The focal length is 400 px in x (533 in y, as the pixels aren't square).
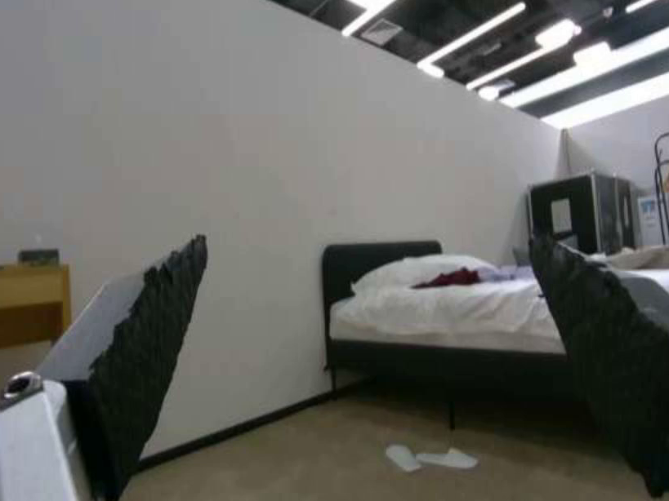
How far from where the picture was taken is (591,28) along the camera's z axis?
21.287 feet

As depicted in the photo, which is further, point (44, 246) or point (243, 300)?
point (243, 300)

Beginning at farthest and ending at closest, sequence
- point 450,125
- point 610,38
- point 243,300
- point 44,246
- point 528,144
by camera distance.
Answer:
point 610,38, point 528,144, point 450,125, point 243,300, point 44,246

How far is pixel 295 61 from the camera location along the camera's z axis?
2.766 metres

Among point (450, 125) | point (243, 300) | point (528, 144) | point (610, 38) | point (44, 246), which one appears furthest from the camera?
point (610, 38)

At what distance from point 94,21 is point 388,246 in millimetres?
2155

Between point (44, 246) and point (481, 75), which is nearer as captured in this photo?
point (44, 246)

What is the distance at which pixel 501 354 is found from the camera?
180.0cm

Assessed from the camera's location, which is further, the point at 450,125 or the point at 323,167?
the point at 450,125

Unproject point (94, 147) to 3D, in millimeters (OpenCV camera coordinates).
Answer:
(-1165, -376, 1943)

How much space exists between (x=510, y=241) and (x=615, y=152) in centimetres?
208.9

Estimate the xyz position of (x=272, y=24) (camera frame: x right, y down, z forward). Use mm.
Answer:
(-415, -1135, 2680)

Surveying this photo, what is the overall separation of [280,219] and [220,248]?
43.8 centimetres

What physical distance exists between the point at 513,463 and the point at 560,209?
3647 mm

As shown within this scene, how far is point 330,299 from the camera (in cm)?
277.5

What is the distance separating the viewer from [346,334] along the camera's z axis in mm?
2588

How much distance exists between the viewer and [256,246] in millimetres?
2456

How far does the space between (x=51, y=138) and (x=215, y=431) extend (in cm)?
135.4

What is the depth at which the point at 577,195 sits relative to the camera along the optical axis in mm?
4462

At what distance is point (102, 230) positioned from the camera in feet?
6.363

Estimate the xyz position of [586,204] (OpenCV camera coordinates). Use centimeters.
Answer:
(278.7, -38.3, 437.4)

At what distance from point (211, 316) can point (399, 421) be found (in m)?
1.136

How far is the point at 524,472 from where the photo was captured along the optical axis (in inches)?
60.49
